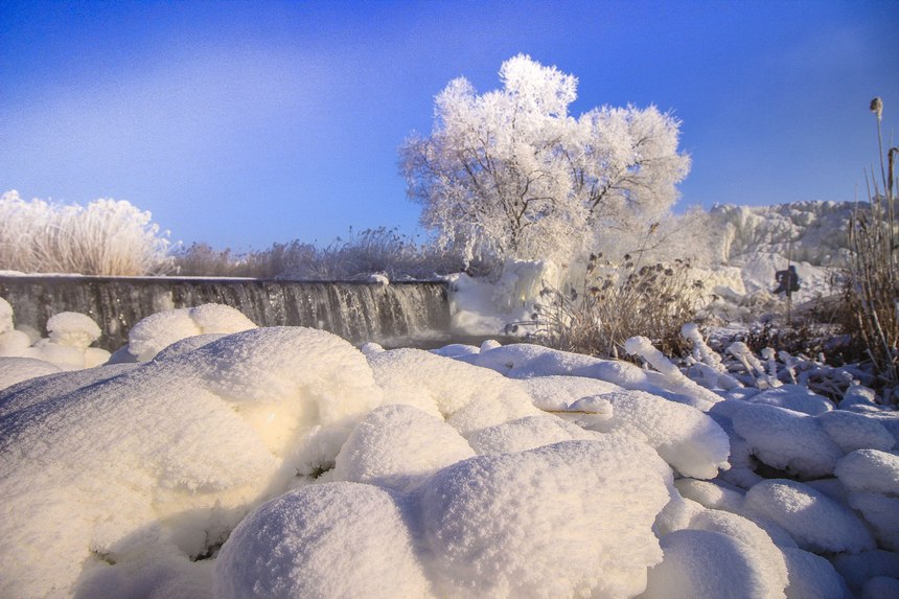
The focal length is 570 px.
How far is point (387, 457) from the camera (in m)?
1.910
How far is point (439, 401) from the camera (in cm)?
233.8
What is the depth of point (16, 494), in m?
1.754
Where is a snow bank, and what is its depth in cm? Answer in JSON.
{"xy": [547, 521], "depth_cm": 168.7}
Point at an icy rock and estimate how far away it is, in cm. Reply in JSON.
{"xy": [448, 389], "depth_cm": 235.7}
